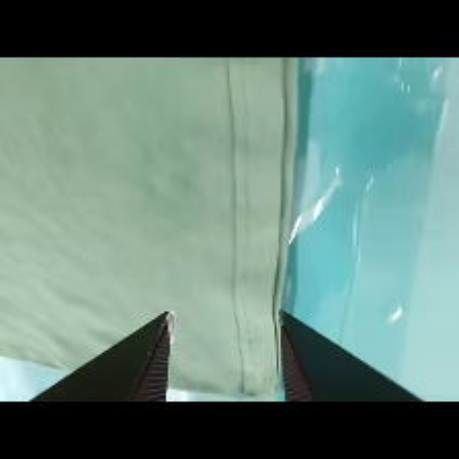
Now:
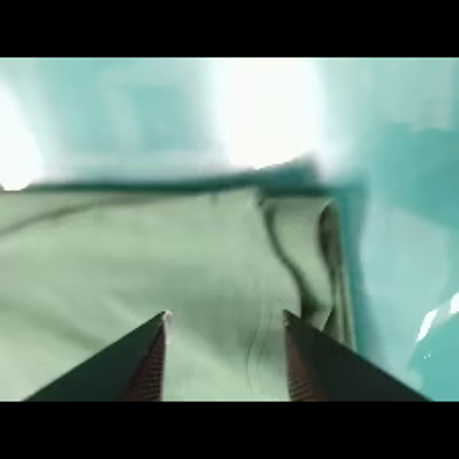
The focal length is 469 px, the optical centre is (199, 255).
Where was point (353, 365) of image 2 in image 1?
on the gripper
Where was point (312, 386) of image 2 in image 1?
on the gripper
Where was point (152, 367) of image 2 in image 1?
on the gripper
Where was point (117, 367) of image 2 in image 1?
on the gripper
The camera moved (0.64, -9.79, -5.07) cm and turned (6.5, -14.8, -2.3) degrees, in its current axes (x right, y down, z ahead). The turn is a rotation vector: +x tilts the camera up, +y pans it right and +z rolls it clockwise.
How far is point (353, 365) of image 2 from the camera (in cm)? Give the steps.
In image 1: it moves with the camera, so can't triangulate
Estimated depth ≈ 12.6 cm
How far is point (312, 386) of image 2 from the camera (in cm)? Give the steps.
In image 1: it moves with the camera, so can't triangulate
Estimated depth ≈ 14.1 cm
